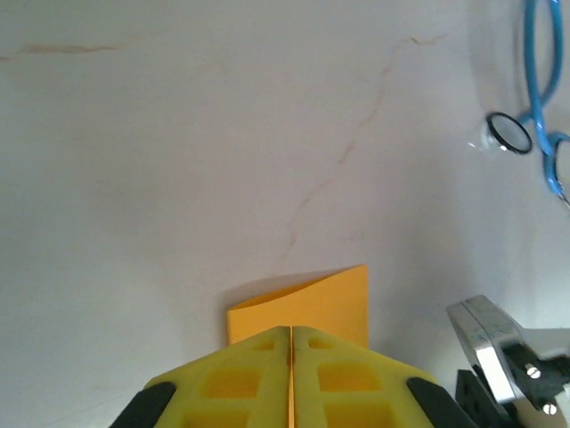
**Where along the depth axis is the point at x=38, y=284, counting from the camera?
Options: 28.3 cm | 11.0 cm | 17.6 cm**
11.0 cm

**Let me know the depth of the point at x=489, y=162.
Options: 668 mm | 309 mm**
309 mm

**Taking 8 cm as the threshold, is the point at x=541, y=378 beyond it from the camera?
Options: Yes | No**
Yes

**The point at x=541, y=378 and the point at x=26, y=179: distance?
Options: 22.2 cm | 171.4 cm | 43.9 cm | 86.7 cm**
22.2 cm

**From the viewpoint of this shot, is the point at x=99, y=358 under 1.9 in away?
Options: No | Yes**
No

